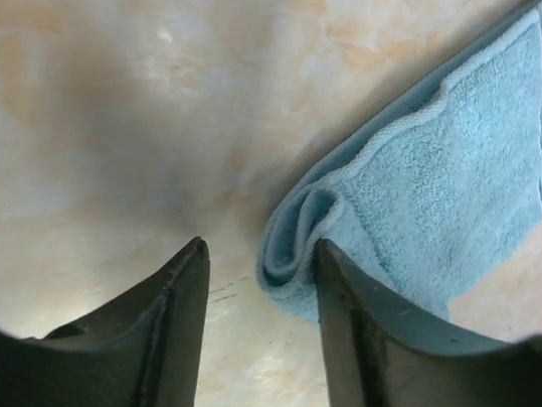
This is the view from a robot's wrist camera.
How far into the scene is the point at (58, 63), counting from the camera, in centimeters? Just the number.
10.4
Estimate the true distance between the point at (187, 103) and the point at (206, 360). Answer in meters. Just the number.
0.119
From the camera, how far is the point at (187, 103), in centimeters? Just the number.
12.8
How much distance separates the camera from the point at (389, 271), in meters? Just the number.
0.197
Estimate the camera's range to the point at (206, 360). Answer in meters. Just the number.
0.194
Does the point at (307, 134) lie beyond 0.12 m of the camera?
yep
